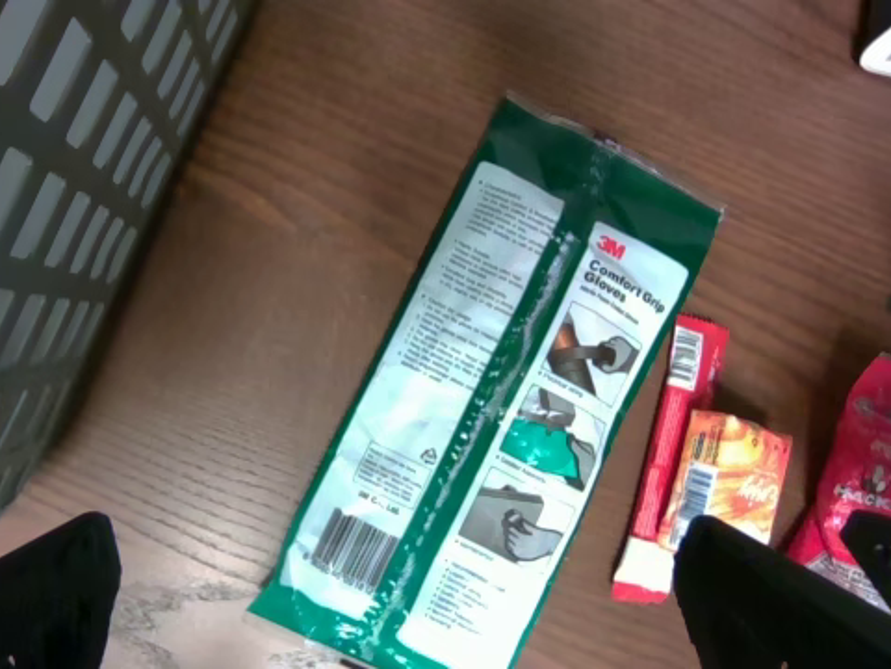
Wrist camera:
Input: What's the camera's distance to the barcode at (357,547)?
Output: 302 mm or so.
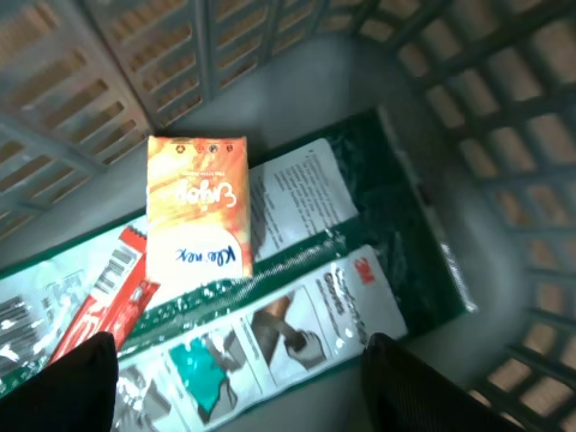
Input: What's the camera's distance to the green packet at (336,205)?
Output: 230 mm or so.
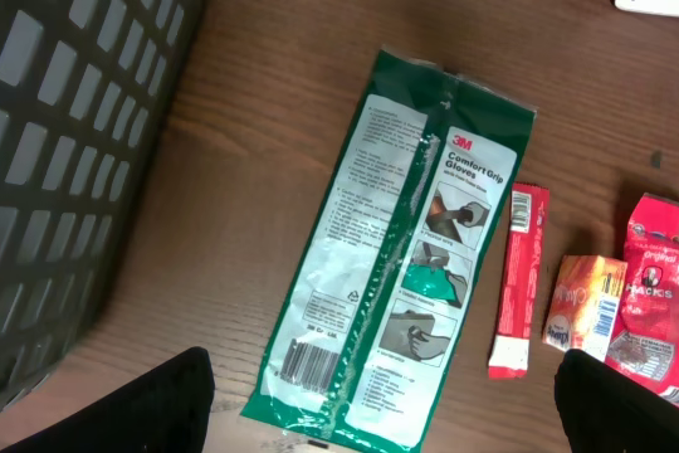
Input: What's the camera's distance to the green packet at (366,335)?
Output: 305 mm or so.
